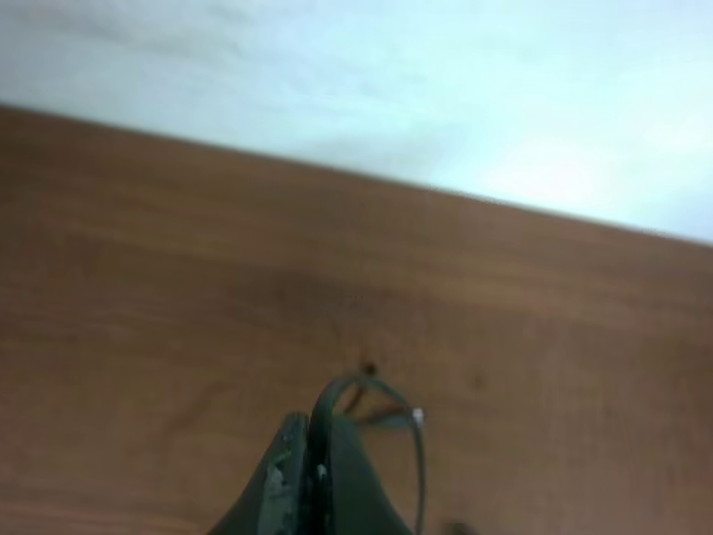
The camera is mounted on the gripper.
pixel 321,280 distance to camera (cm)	53.0
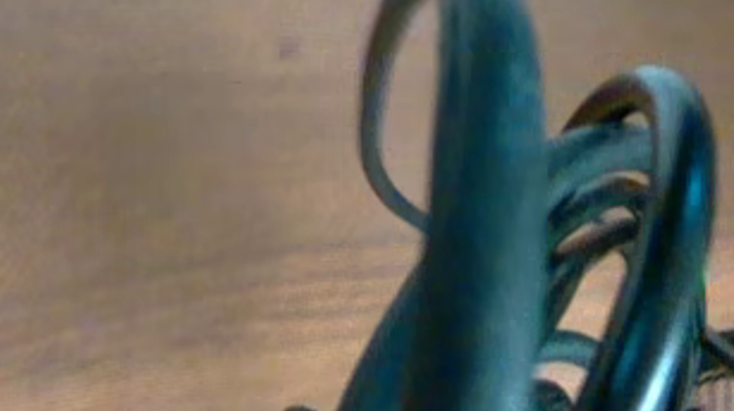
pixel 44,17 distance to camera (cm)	45.9
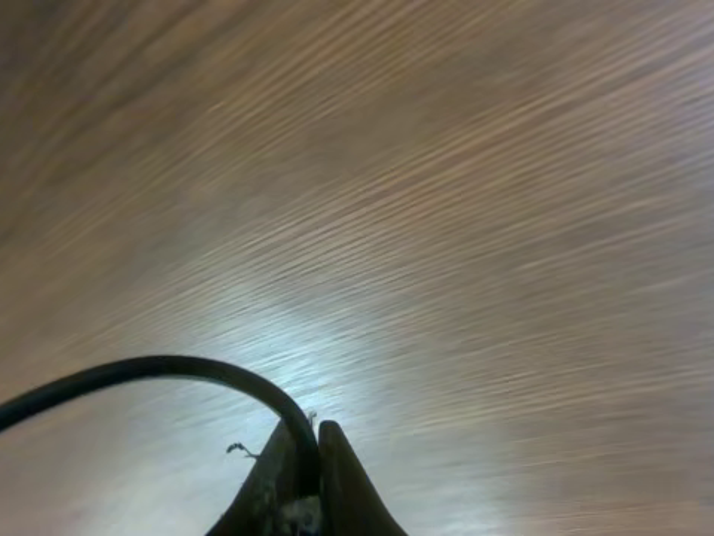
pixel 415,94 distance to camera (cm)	14.5
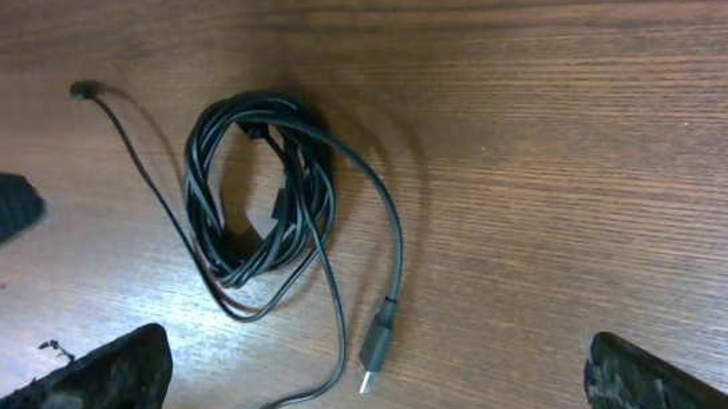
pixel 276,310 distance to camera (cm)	25.1
